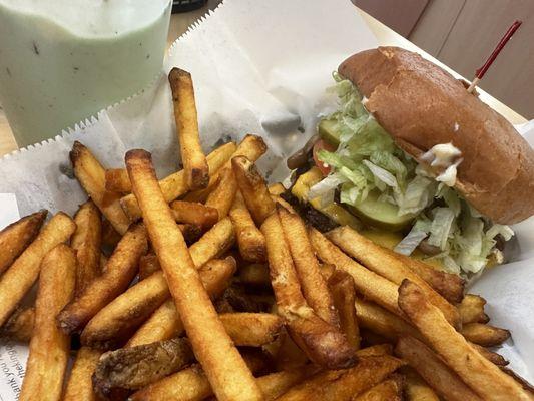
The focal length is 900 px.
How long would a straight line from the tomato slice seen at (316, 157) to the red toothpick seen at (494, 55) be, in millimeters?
105 millimeters
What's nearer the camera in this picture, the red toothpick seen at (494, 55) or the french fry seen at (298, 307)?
The french fry
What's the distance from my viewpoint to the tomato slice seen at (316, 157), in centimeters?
48.0 centimeters
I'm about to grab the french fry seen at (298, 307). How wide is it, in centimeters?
1.0 centimeters
